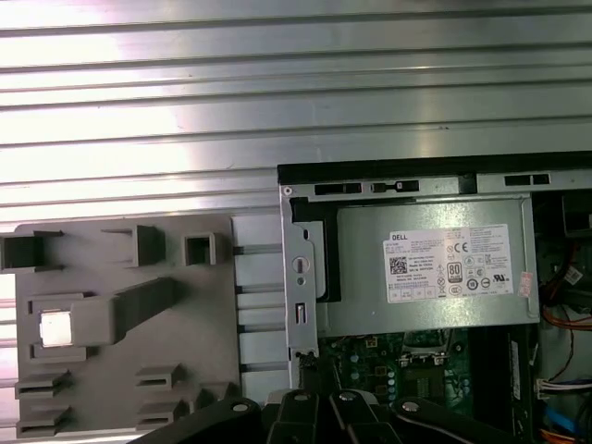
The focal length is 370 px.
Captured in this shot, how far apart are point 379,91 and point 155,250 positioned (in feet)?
0.93

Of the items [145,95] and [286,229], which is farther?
[145,95]

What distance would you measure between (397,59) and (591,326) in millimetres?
313

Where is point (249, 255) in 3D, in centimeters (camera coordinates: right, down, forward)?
(-4.6, 2.8, 37.6)

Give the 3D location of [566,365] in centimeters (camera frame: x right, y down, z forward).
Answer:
(25.3, 12.7, 33.6)

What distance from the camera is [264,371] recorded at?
372 millimetres

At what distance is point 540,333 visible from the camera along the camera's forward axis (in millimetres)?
359

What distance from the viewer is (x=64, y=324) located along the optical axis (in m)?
0.35

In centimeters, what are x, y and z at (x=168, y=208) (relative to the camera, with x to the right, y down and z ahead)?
(-12.9, -2.1, 37.7)

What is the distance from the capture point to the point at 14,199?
376mm

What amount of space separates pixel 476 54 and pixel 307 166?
29.9 cm

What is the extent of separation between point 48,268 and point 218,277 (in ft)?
0.53

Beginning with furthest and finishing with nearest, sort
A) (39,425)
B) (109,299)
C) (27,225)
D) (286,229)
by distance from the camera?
1. (27,225)
2. (39,425)
3. (109,299)
4. (286,229)

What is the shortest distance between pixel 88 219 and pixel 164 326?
0.14 meters

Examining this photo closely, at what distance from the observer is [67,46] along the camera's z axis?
38.1 centimetres

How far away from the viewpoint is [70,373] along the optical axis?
363mm

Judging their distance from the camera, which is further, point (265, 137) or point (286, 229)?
point (265, 137)

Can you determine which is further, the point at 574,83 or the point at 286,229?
the point at 574,83

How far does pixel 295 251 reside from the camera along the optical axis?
0.668 feet

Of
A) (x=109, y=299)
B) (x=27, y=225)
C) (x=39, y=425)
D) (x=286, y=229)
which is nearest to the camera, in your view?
(x=286, y=229)

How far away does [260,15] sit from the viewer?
0.38 metres

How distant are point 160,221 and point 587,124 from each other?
1.507 ft

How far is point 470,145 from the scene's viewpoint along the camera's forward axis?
38.3 centimetres
